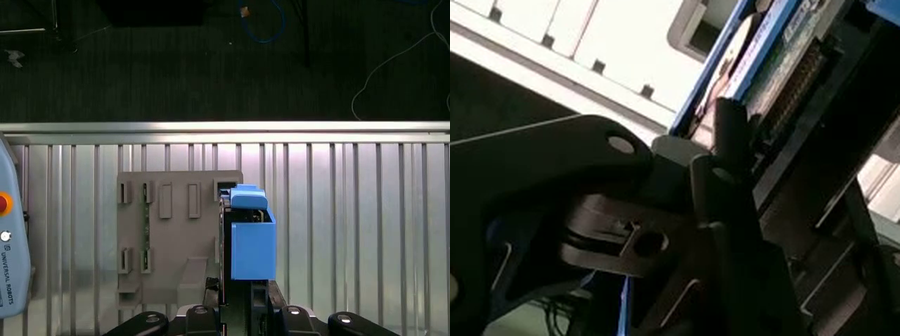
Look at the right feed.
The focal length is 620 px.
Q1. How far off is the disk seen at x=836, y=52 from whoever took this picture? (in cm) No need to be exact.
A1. 13

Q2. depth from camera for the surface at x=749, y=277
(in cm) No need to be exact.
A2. 9

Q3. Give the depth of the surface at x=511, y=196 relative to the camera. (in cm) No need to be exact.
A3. 9

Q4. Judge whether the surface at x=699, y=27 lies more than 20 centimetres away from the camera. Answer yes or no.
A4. yes

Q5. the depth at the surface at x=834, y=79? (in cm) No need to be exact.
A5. 13

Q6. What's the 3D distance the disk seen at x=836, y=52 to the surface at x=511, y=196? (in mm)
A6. 72

